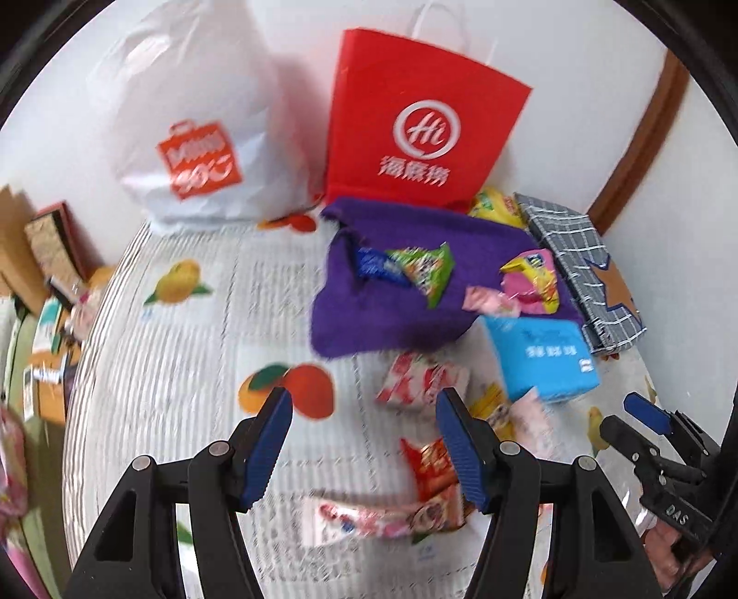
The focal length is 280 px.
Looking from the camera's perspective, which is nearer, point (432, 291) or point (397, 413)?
point (397, 413)

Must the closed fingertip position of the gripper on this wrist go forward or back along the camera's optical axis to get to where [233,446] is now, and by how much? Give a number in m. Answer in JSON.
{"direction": "back", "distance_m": 0.056}

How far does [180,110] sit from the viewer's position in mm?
173

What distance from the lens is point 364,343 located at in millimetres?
253

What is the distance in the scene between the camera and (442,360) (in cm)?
27.1

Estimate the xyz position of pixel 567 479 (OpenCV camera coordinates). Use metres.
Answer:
(0.061, 0.048, 0.058)

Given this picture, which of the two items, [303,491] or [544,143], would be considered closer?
[303,491]

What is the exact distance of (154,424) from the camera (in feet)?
0.588

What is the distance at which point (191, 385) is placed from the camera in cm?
20.9

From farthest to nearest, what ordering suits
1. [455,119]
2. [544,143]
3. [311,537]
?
[544,143] > [455,119] > [311,537]

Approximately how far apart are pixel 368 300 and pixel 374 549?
0.222 meters

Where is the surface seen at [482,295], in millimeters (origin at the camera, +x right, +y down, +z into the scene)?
(137, -29, 307)

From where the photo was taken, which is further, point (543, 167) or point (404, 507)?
point (543, 167)

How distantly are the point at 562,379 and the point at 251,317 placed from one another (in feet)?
1.014

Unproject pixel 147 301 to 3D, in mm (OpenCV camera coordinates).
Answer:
(-238, -21, 244)

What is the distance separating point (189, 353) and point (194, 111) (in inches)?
9.41

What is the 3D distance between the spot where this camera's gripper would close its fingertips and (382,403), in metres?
0.115

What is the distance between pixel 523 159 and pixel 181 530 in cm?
72.0

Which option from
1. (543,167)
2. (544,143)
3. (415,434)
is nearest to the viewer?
(415,434)

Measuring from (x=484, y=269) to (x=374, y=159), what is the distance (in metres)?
0.213

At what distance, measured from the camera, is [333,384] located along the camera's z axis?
0.786 feet

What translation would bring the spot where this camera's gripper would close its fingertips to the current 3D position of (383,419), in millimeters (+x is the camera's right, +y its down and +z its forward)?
(17, 49, 99)

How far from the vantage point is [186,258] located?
0.946ft

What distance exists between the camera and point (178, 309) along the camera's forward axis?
0.812 ft

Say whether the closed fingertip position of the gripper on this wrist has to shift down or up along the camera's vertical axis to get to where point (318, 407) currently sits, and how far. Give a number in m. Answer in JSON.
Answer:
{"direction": "down", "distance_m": 0.037}

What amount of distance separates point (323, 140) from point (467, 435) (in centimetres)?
44.0

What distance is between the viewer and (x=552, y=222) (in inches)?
17.72
